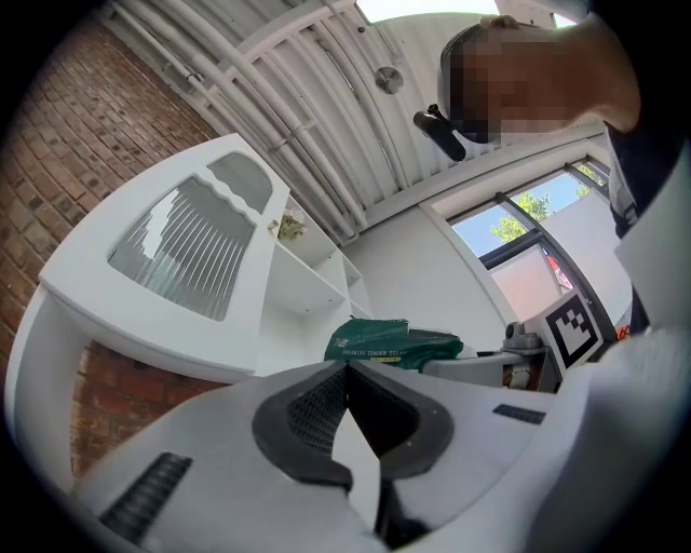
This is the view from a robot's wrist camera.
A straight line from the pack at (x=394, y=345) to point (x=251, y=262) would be 30 centimetres long.
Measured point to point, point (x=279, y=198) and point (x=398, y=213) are 169 centimetres apart.
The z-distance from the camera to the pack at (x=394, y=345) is 16 centimetres.
